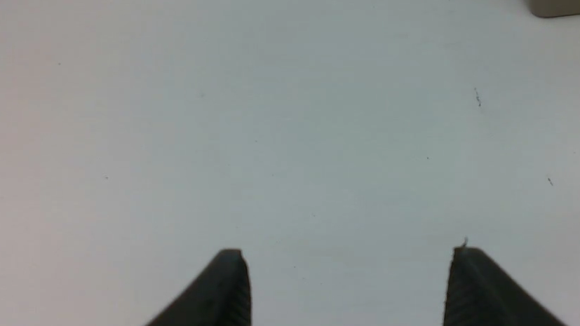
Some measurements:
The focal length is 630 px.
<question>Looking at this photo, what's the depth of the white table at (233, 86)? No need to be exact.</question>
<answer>16 in</answer>
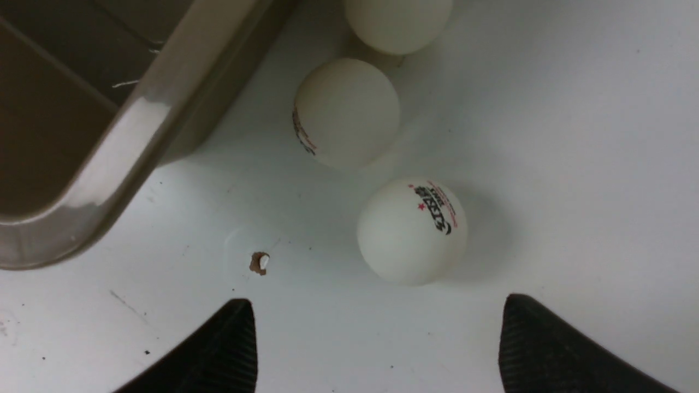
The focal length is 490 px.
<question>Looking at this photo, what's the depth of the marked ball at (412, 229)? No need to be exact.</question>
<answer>6 in</answer>
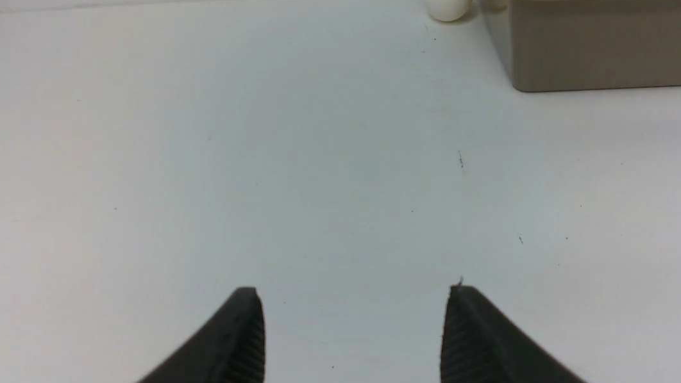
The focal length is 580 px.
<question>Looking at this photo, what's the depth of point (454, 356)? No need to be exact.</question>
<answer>4 in</answer>
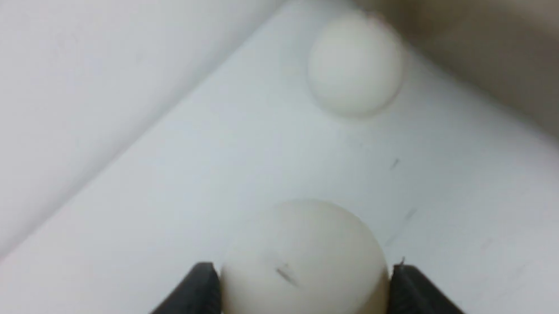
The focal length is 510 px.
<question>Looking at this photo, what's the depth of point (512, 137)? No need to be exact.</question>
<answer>8 in</answer>
